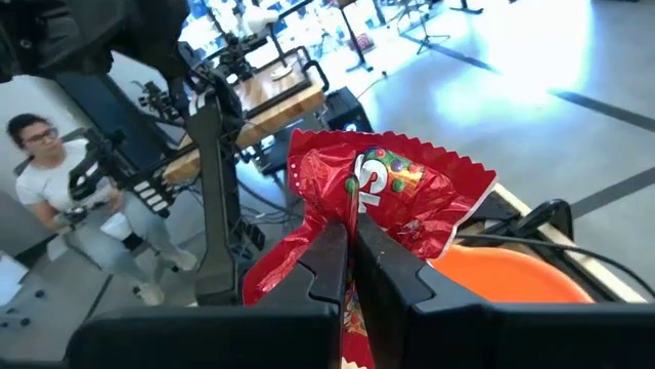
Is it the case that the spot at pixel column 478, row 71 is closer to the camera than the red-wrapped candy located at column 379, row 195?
No
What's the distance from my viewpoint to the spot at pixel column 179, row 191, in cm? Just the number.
160.6
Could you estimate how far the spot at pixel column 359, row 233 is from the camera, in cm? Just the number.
9.4
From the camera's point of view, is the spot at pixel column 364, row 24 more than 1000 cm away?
No
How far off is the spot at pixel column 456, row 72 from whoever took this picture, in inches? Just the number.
115.5
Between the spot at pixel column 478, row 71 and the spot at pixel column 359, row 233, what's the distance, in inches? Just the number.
121.8
